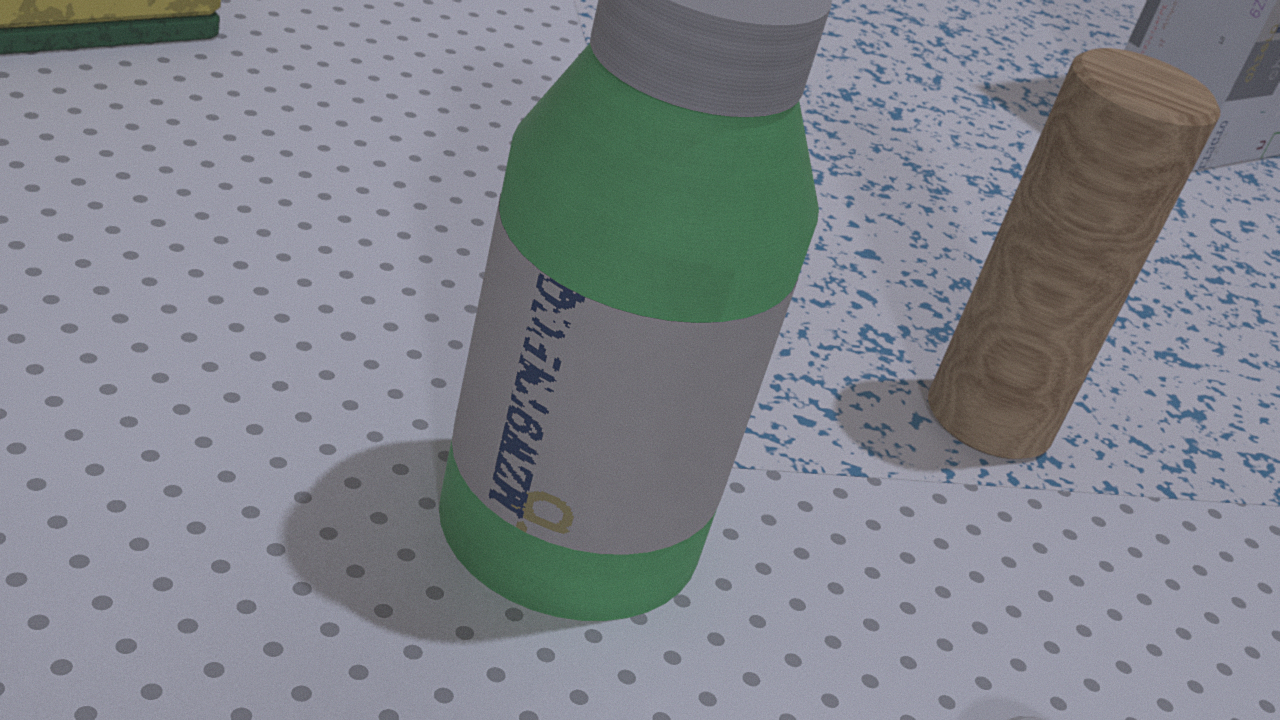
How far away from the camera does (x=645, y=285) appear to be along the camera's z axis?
19.7 centimetres

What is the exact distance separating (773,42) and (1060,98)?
0.097 meters

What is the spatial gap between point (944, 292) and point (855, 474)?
0.078m

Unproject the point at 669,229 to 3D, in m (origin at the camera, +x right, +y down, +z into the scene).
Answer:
(0.004, -0.017, 0.193)

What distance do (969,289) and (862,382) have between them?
5.5 centimetres

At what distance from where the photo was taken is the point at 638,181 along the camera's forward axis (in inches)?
7.58

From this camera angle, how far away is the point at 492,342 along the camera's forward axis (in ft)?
0.710

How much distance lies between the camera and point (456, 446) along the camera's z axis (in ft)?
0.767

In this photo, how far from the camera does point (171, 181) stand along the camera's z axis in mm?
306

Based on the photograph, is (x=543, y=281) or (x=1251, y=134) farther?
(x=1251, y=134)

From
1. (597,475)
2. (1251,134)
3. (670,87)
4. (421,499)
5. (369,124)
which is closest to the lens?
(670,87)

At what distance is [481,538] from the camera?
0.232 metres

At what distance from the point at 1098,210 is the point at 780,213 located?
3.43 inches

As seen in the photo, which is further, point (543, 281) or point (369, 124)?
point (369, 124)

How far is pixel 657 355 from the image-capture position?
0.667 feet

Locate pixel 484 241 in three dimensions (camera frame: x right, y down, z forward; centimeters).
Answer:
(-3.3, -2.5, 31.5)

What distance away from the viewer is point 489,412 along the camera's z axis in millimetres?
221
